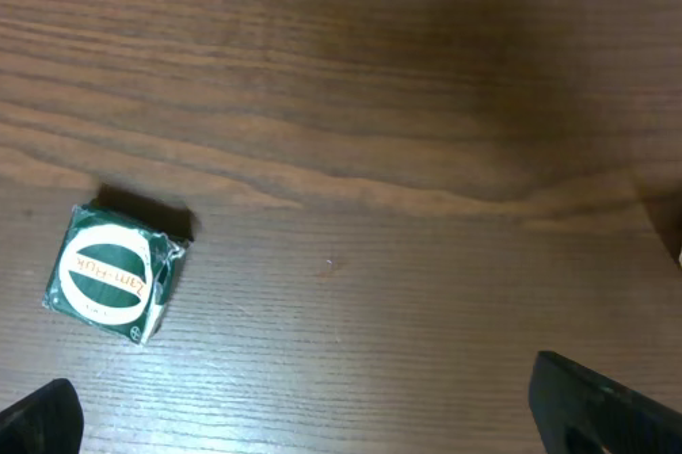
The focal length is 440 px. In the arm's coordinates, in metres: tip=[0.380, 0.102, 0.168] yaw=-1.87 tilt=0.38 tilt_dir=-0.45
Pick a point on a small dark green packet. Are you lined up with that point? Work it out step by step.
Small dark green packet: pixel (121, 258)
Going straight down, the gripper lands at: (274, 284)
Gap right in the image ~ -0.084 m
Gap up in the image ~ 0.019 m
Image right, in the arm's axes = (cos(yaw), sin(yaw)) = (cos(-1.87), sin(-1.87)) = (-0.295, -0.956)
Image up, in the arm's axes = (-sin(yaw), cos(yaw)) = (0.956, -0.295)
Move = gap right * image right + gap up * image up = -0.084 * (-0.295, -0.956) + 0.019 * (0.956, -0.295) = (0.043, 0.075) m
Target = tip + move = (0.380, 0.102) + (0.043, 0.075) = (0.423, 0.177) m
Length of the move = sqrt(0.043**2 + 0.075**2) = 0.086 m
Lined up (within 0.02 m)? 0.086 >= 0.02, so no
